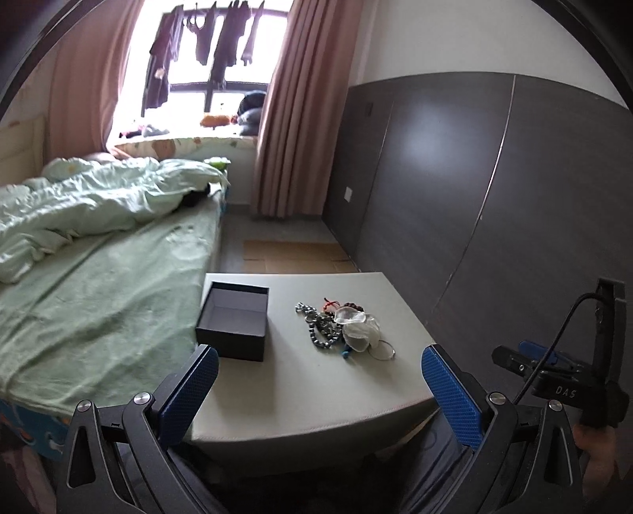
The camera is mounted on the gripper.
What's nearer the camera in this picture, the pale square table at 301,399 or the open black box at 234,320?
Answer:
pale square table
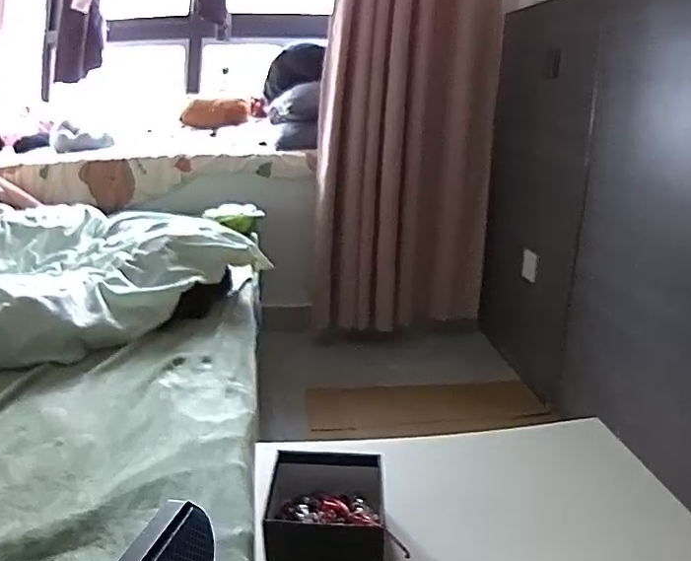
What's nearer the camera in this picture, the black box at 325,529 or the surface at 241,43?
Answer:
black box at 325,529
